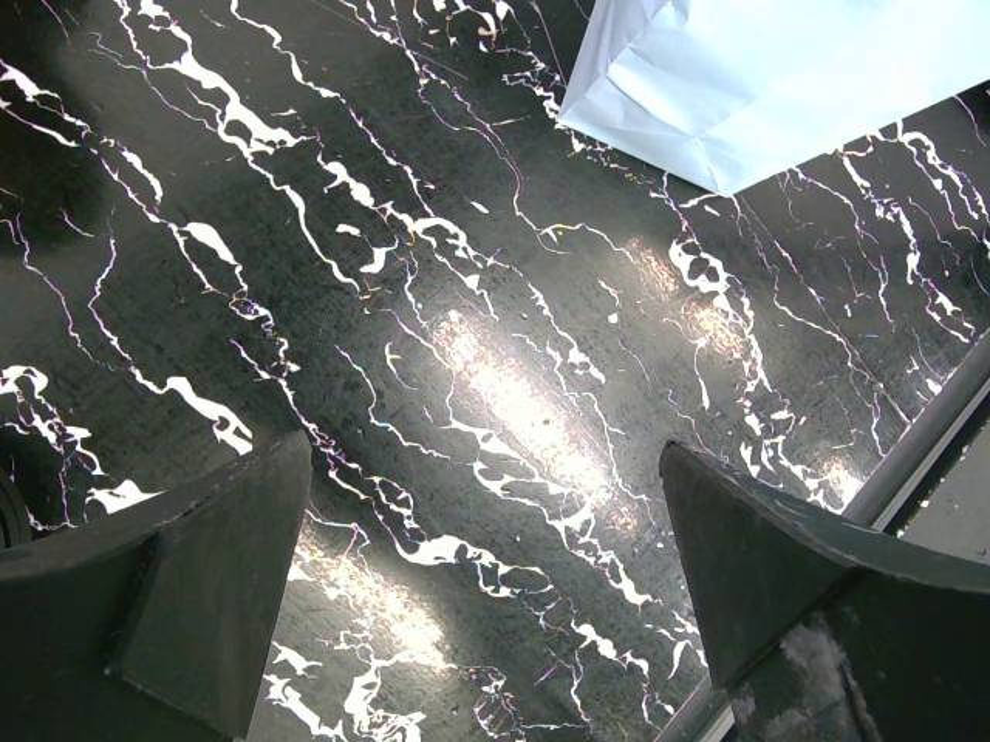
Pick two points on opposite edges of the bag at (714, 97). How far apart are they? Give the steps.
Real size ≈ 17.0 cm
Opposite edges: (565, 97), (947, 97)
Size in the image = 947 - 565 = 382 px
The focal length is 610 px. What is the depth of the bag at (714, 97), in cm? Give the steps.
Depth = focal length * real size / size in the image = 610 * 17.0 / 382 = 27.1 cm
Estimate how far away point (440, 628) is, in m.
0.314
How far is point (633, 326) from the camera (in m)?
0.342
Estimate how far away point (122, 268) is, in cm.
27.5
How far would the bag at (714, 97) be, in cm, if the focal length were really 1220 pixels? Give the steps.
Depth = focal length * real size / size in the image = 1220 * 17.0 / 382 = 54.3 cm
